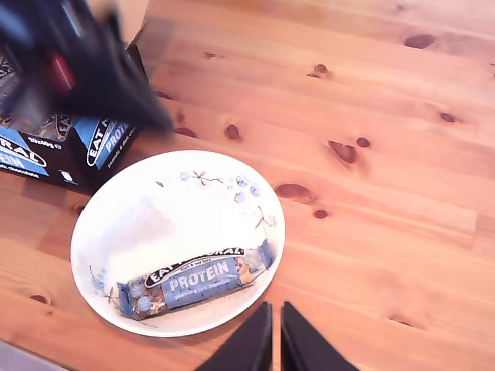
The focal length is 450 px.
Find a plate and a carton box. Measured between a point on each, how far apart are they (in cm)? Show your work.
Plate: at (177, 207), depth ≈ 46.8 cm
Carton box: at (78, 160), depth ≈ 43.8 cm
Difference across the image ≈ 9.9 cm
Depth difference = 46.8 − 43.8 = 3.0 cm
Straight-line distance = √(difference across the image² + depth difference²) = √(9.9² + 3.0²) = 10.3 cm
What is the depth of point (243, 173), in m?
0.458
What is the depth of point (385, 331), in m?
0.404
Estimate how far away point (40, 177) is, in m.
0.489
